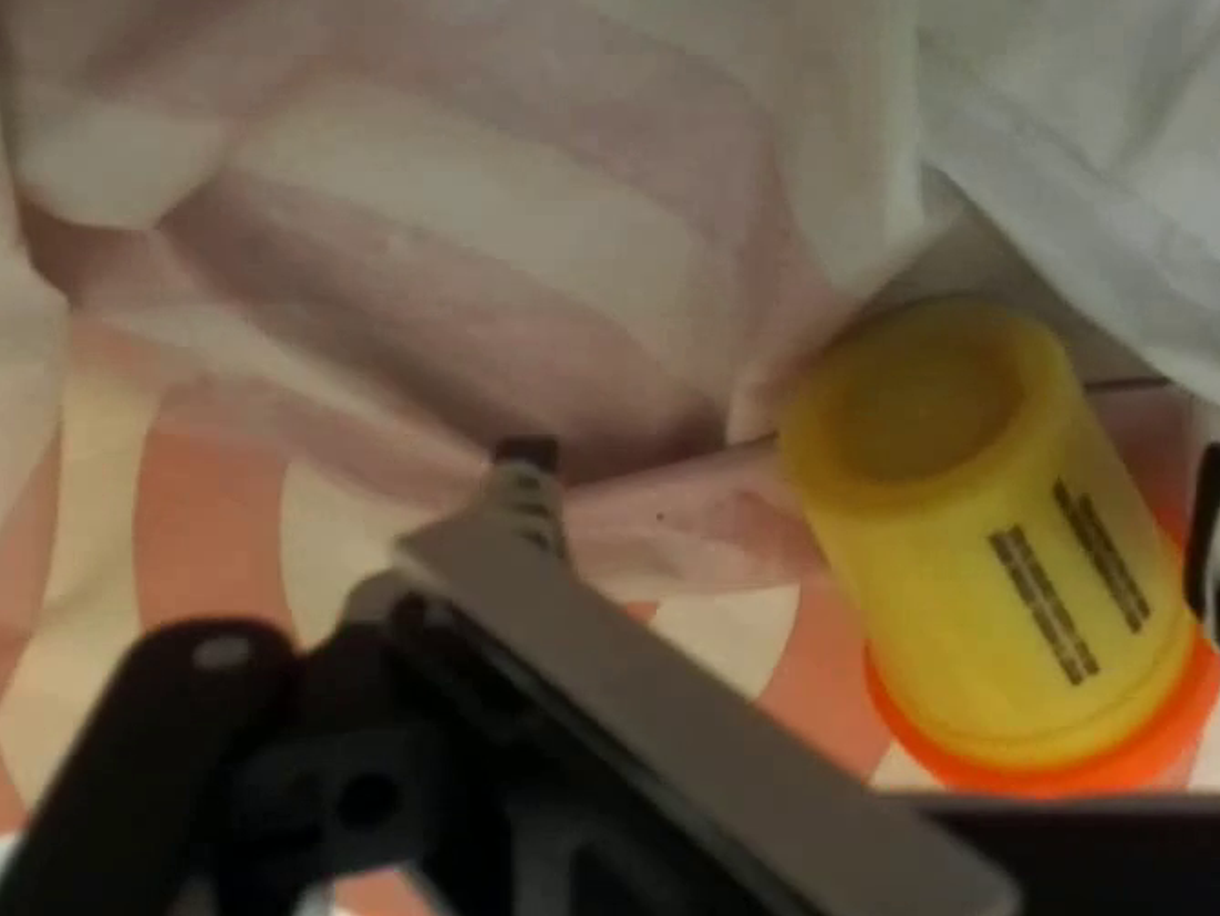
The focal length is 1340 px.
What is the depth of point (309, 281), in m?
0.175
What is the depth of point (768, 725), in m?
0.092
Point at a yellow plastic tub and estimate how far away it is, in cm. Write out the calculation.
Pixel: (983, 542)
Edge pixels: (855, 615), (1138, 493)
Size in the image = √((1138 - 855)² + (615 - 493)²) = 308 px
Real size ≈ 3.9 cm
Depth = focal length × real size / size in the image = 1340 × 3.9 / 308 = 17.0 cm
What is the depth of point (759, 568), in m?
0.202
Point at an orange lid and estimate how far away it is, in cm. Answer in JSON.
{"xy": [1162, 719], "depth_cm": 17.3}
